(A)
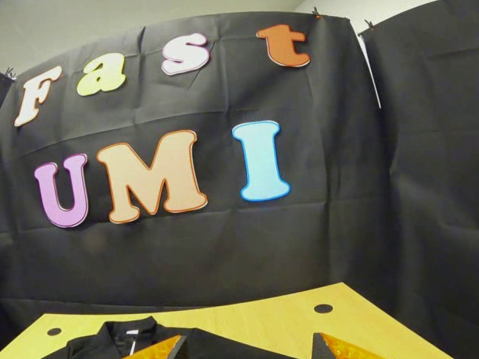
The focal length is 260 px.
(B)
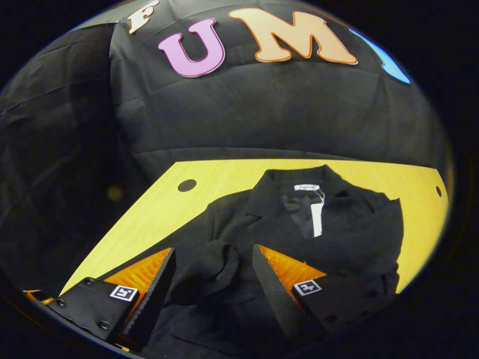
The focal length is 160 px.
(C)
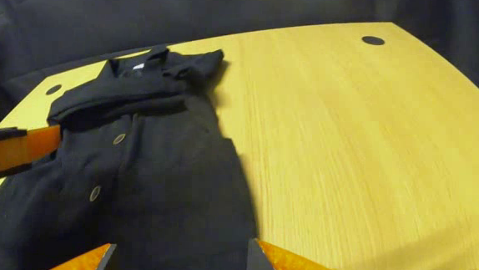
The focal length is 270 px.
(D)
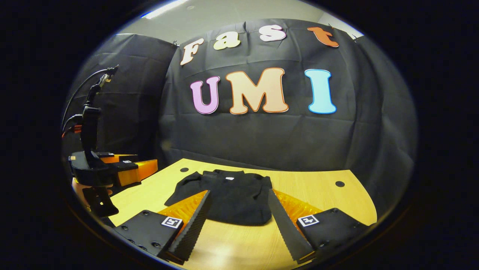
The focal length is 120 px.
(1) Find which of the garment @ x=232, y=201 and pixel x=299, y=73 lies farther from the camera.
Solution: pixel x=299, y=73
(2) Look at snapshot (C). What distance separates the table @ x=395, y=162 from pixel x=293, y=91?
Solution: 19.7cm
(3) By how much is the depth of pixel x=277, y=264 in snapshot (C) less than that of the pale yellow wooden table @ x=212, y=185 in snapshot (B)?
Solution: 23.5cm
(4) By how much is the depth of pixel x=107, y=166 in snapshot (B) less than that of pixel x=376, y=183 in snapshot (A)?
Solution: 27.6cm
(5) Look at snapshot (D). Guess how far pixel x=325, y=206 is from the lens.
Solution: 28.3cm
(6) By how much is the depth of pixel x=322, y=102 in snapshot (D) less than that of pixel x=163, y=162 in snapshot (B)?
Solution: 27.0cm
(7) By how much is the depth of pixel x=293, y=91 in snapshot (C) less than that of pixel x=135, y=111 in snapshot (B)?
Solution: 21.4cm
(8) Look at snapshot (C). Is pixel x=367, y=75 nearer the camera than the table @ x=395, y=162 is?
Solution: no
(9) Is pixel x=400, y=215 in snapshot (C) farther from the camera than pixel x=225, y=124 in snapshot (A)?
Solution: no
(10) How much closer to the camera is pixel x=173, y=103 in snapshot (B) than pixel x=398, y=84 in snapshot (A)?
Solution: 28.3cm
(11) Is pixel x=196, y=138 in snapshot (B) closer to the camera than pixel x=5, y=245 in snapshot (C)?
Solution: no
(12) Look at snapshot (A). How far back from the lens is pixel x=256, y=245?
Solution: 76.8cm
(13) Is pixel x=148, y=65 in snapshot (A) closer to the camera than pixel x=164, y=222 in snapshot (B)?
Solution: no
